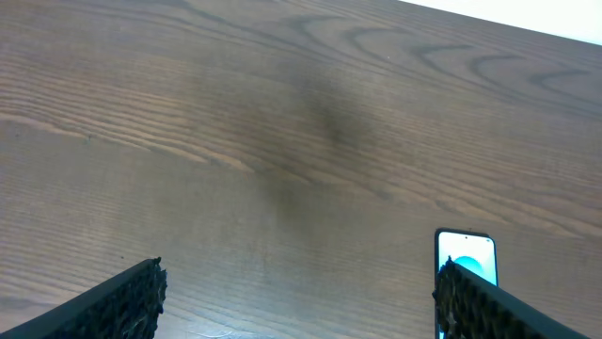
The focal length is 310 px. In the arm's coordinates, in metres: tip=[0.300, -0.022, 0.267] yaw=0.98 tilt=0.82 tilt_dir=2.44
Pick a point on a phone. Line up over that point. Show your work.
Phone: pixel (465, 245)
Where the gripper would land: (274, 281)
Gap right in the picture: about 0.235 m
Gap up in the picture: about 0.043 m
Picture right, in the arm's axes = (cos(yaw), sin(yaw)) = (cos(0.98), sin(0.98)) = (0.557, 0.830)
Picture up, in the arm's axes = (-sin(yaw), cos(yaw)) = (-0.830, 0.557)
Move = gap right * picture right + gap up * picture up = 0.235 * (0.557, 0.830) + 0.043 * (-0.830, 0.557) = (0.095, 0.219) m
Target = tip + move = (0.300, -0.022) + (0.095, 0.219) = (0.395, 0.197) m
Length of the move = sqrt(0.095^2 + 0.219^2) = 0.239 m
Already lined up (within 0.02 m)? 0.239 >= 0.02, so no
